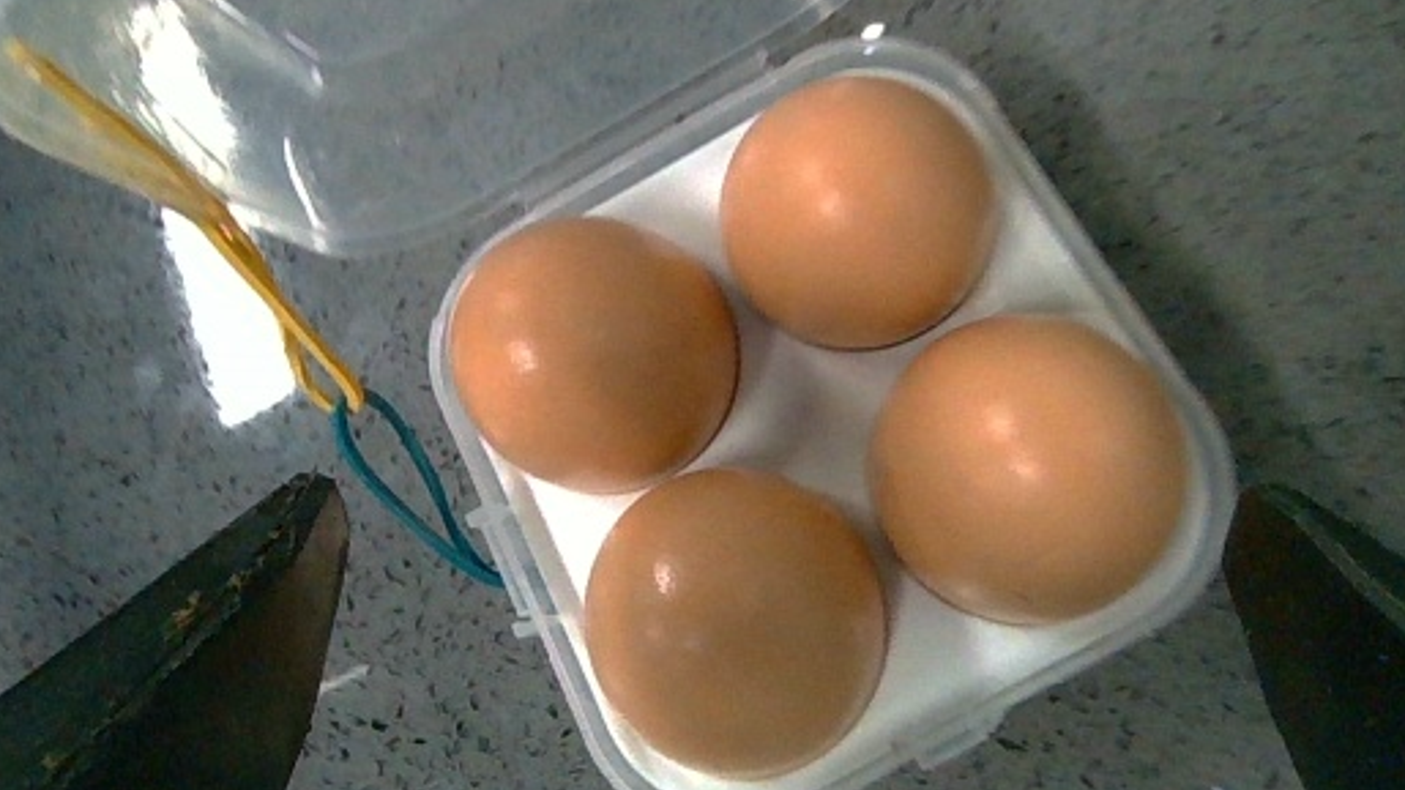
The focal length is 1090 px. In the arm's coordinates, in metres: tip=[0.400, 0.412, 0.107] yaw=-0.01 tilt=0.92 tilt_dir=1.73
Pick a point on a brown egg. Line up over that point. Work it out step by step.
Brown egg: pixel (739, 619)
Spot straight below the gripper: (810, 561)
Offset right in the picture ~ -0.009 m
Offset up in the picture ~ -0.007 m
Picture right, in the arm's axes = (cos(yaw), sin(yaw)) = (cos(-0.01), sin(-0.01)) = (1.000, -0.010)
Picture up, in the arm's axes = (-sin(yaw), cos(yaw)) = (0.010, 1.000)
Move = offset right * picture right + offset up * picture up = -0.009 * (1.000, -0.010) + (-0.007) * (0.010, 1.000) = (-0.009, -0.007) m
New position = tip + move = (0.400, 0.412) + (-0.009, -0.007) = (0.391, 0.405) m
Distance to move = sqrt((-0.009)**2 + (-0.007)**2) = 0.011 m
Lined up already (within 0.02 m)? 0.011 < 0.02, so yes
